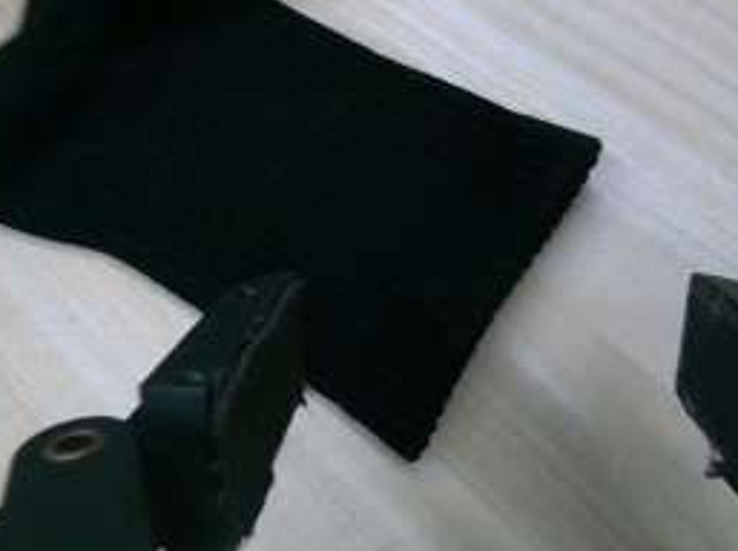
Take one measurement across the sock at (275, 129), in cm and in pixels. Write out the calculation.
Actual span: about 7.1 cm
Opposite edges: (181, 293), (332, 32)
Span in the image = sqrt((332 - 181)^2 + (293 - 32)^2) = 302 px
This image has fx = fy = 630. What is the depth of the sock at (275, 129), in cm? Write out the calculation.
Distance from the camera = focal length * actual span / span in the image = 630 * 7.1 / 302 = 14.8 cm
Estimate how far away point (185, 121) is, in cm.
15.1
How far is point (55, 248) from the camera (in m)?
0.151
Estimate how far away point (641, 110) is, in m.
0.138
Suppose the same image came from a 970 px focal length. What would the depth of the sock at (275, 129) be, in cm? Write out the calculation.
Distance from the camera = focal length * actual span / span in the image = 970 * 7.1 / 302 = 22.8 cm
